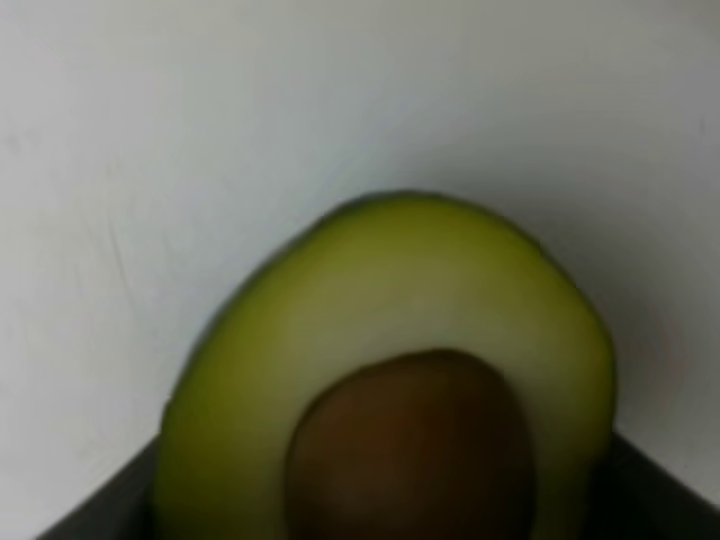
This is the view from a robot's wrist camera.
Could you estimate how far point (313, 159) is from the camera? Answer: 0.121 m
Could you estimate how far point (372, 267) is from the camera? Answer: 0.082 m
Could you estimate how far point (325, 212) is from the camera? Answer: 0.122 m
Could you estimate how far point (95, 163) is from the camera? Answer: 0.123 m
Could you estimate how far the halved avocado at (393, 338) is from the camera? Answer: 0.083 m
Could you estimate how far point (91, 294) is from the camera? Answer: 0.128 m
